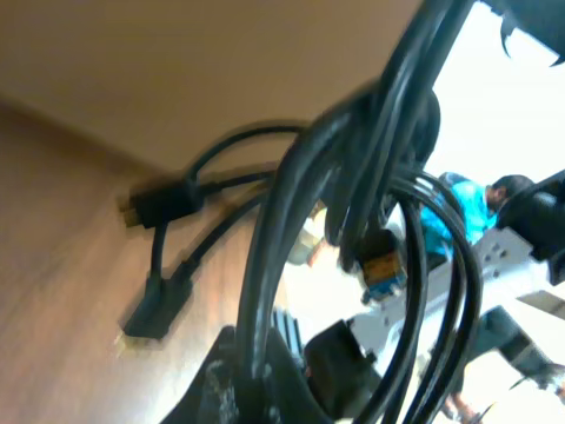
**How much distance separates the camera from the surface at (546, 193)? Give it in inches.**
15.7 in

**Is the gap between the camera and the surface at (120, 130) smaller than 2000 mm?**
yes

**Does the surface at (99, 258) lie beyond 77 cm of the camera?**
no

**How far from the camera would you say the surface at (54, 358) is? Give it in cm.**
39.6 cm

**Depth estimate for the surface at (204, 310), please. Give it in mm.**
580 mm

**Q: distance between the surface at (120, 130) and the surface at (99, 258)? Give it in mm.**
394 mm

